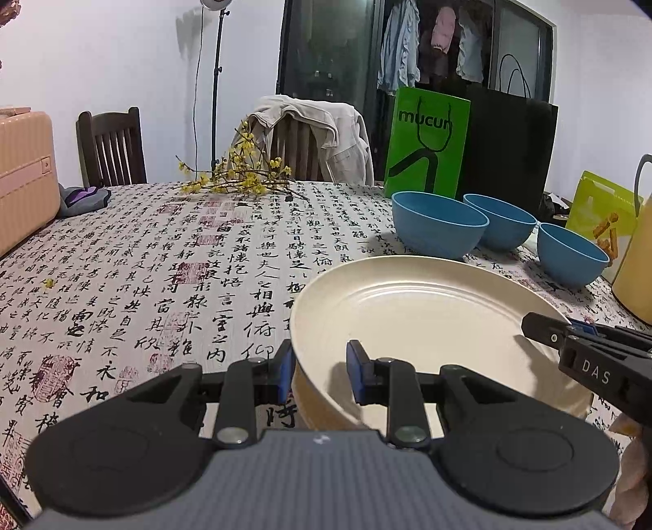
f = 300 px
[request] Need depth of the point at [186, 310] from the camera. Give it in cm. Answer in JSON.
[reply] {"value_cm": 27.8}
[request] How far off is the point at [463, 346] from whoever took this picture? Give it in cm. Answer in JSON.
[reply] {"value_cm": 19.2}
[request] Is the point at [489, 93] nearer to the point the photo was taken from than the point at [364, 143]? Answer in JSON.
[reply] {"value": true}
